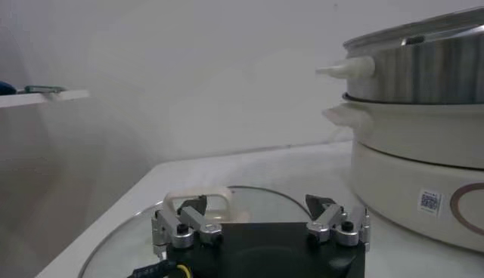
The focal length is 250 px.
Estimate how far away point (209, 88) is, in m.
0.621
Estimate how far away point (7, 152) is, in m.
0.681
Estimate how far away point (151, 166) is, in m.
0.684
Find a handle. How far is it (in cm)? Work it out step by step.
Position in the image: (353, 68)
Edge pixels: (344, 60), (346, 79)
Apparent size = √((346 − 344)² + (79 − 60)²) = 19 px
Physical size ≈ 2.2 cm
Distance = focal length × physical size / apparent size = 250 × 2.2 / 19 = 28.9 cm
